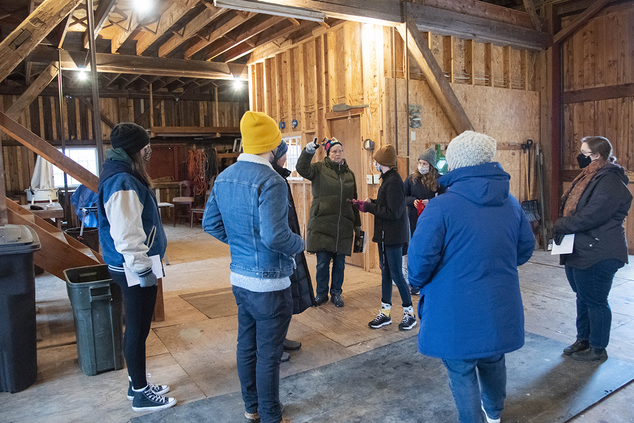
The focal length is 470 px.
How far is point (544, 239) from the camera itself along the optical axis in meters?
7.91

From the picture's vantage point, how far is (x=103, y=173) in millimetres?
2665

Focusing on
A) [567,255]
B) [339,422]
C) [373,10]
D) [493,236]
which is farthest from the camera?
[373,10]

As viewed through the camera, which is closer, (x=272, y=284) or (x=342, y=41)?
(x=272, y=284)

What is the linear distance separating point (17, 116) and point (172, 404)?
7.45m

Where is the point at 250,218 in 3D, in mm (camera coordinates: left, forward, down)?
(325, 2289, 34)

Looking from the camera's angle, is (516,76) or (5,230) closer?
(5,230)

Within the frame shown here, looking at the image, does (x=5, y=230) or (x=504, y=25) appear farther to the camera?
(x=504, y=25)

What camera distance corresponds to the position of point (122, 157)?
2.69 metres

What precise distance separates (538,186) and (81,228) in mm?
7360

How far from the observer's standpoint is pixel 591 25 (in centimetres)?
739

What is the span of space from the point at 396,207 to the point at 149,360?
2.31 meters

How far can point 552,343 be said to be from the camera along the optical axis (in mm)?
3723

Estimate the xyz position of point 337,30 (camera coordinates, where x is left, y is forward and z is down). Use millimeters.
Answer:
(-299, 6805, -2633)

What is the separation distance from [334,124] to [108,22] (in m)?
3.83

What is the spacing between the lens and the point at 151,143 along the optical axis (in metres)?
13.3

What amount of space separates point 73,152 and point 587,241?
12854 millimetres

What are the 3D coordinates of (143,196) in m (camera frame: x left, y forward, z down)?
(1.01, 2.73, -0.09)

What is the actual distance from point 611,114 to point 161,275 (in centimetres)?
731

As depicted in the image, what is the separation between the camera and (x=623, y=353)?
3532 mm

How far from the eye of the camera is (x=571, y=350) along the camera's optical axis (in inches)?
137

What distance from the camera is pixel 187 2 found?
604 centimetres

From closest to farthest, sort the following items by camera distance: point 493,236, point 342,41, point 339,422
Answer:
point 493,236
point 339,422
point 342,41
